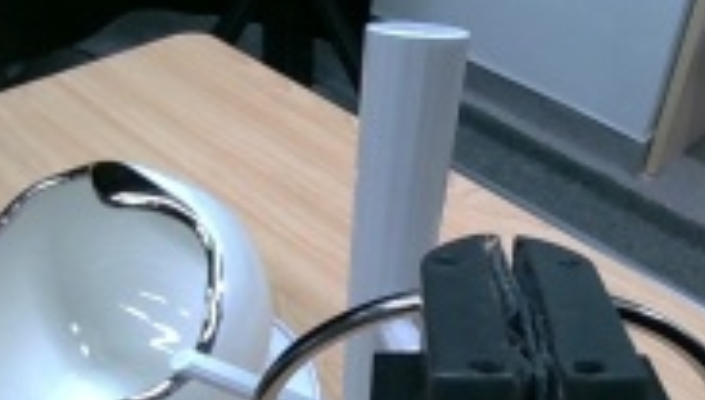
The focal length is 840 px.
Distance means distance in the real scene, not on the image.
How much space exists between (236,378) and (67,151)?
0.404 metres

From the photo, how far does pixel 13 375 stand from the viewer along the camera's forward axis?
0.368 m

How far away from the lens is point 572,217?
1584 millimetres

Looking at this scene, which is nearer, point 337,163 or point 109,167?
point 109,167

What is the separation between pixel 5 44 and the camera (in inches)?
61.73

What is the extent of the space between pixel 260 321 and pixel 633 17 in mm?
1397

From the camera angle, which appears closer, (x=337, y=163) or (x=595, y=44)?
(x=337, y=163)

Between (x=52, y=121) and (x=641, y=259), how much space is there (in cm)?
115.4

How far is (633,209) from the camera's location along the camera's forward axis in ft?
5.257

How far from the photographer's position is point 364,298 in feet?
0.644

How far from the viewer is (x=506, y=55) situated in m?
1.805

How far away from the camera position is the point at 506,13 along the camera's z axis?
1.761m

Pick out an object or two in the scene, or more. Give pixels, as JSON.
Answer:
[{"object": "metal key ring", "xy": [306, 371]}]

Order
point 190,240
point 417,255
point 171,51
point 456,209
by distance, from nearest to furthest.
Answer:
point 417,255 < point 190,240 < point 456,209 < point 171,51

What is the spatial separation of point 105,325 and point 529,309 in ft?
1.097

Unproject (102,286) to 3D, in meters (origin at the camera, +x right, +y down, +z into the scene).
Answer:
(-0.115, 0.041, 0.398)

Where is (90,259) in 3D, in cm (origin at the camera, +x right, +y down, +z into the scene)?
(-11.9, 2.8, 39.5)

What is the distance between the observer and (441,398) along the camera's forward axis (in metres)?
0.079
